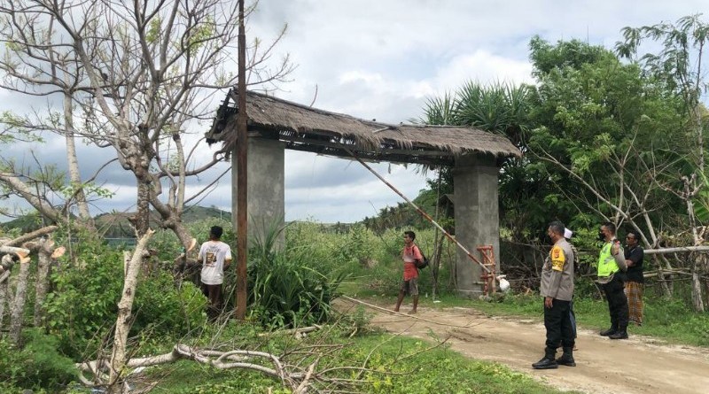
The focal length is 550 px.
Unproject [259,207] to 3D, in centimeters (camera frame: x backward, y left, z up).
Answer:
(-863, 150, -17)

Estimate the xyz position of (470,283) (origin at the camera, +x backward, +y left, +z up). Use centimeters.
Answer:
(-1174, -248, -186)

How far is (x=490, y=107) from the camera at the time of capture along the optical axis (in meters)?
12.5

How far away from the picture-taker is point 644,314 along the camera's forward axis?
343 inches

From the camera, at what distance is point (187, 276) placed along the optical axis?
7750 millimetres

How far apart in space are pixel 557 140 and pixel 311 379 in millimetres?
8459

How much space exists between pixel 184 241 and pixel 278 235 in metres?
1.59

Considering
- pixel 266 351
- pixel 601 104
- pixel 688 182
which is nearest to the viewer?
pixel 266 351

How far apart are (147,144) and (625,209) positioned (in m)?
9.00

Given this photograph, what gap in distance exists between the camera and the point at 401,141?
10344 millimetres

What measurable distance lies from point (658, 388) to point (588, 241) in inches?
210

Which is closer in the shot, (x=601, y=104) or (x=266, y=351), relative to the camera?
(x=266, y=351)

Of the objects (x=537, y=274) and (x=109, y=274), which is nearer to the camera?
(x=109, y=274)

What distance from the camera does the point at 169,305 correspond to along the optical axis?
6.61 m

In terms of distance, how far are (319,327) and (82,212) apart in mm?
4330

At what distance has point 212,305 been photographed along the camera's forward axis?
7.34 meters

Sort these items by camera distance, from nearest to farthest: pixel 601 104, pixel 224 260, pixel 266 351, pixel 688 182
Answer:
pixel 266 351
pixel 224 260
pixel 688 182
pixel 601 104

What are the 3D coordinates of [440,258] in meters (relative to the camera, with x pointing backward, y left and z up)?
(-12.58, -1.96, -1.42)

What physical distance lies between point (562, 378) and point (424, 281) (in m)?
7.35

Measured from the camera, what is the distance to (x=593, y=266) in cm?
1036

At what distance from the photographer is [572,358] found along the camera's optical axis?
6.11m

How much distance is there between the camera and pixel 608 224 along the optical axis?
25.3 feet

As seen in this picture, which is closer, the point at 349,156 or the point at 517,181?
the point at 349,156
